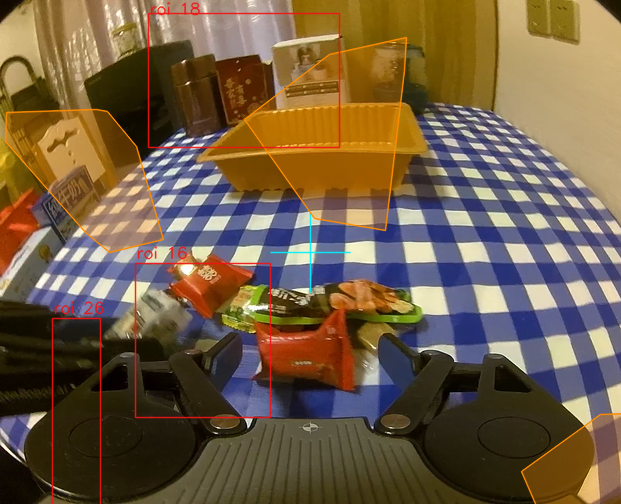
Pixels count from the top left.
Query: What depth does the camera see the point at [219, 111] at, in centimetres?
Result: 59.2 cm.
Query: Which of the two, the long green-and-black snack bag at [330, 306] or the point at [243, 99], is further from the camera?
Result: The point at [243, 99].
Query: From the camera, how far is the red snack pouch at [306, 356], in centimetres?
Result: 16.5 cm.
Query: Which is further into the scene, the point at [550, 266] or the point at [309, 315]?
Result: The point at [550, 266].
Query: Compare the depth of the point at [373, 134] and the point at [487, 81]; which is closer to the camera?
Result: The point at [373, 134].
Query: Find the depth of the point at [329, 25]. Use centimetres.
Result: 49.6 cm.
